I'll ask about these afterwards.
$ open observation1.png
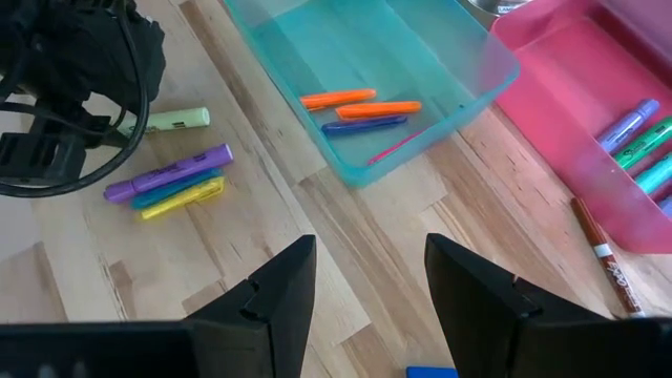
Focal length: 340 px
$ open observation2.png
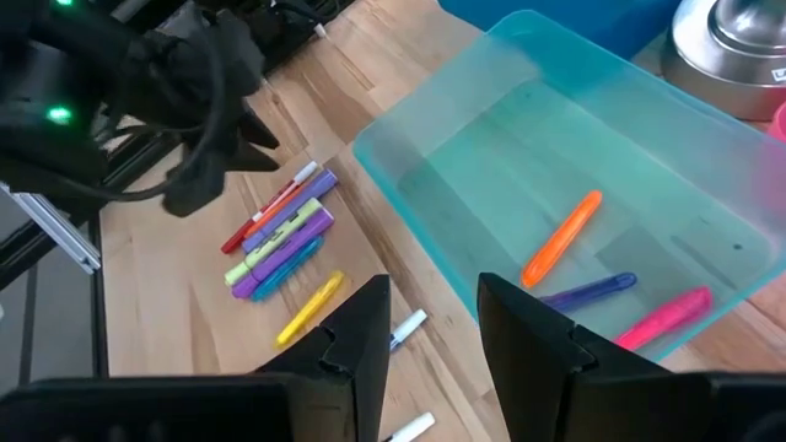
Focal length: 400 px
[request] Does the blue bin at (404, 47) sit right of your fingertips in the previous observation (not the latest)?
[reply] yes
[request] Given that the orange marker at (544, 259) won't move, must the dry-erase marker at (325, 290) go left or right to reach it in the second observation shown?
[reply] right
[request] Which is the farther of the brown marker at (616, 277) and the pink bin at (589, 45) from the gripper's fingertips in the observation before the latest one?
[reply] the pink bin
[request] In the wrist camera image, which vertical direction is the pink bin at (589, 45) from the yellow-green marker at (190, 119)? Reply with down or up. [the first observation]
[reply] up
